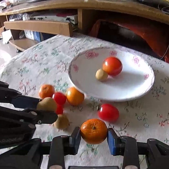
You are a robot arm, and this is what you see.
The distance from the camera to the mandarin @ x=94, y=131 comes out to 12 cm.
The picture puts point x=125, y=68 at a depth of 29 cm.
From the lens, point x=63, y=42 is about 43 cm away.
